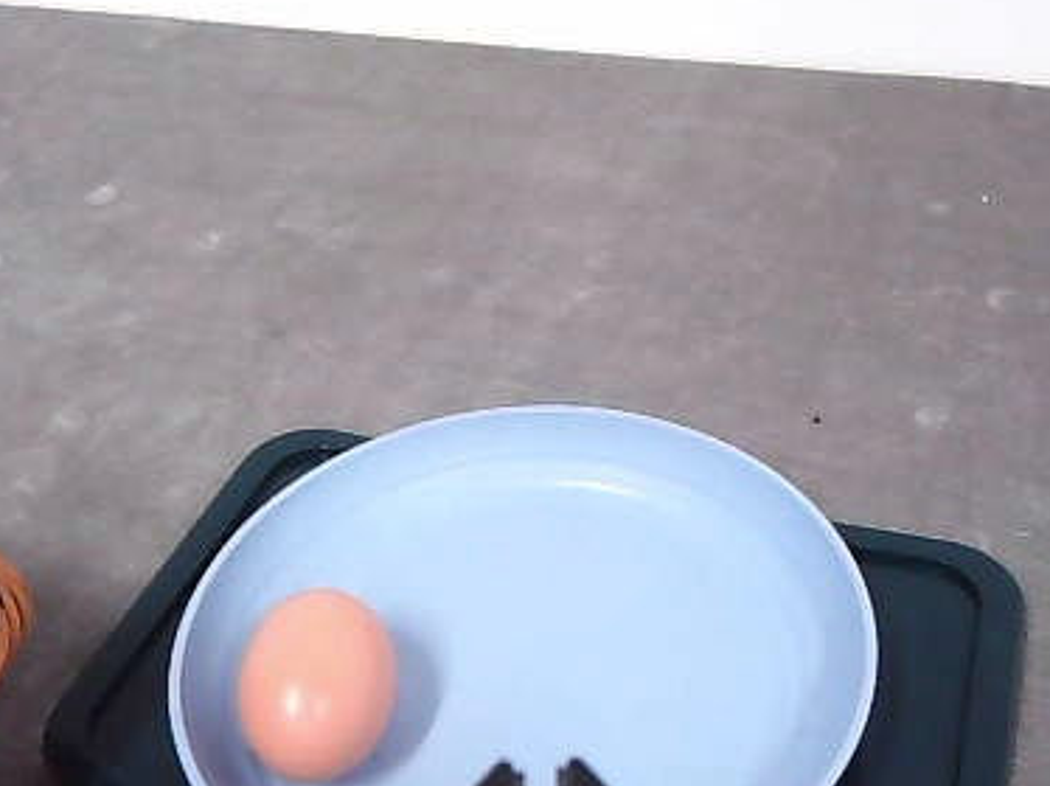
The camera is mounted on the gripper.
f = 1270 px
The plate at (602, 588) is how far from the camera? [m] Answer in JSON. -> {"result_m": 0.398}
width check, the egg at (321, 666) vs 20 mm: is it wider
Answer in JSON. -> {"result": true}
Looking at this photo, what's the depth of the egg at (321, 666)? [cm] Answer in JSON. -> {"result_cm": 33.6}
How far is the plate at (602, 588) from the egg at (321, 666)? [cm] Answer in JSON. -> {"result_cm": 10.0}
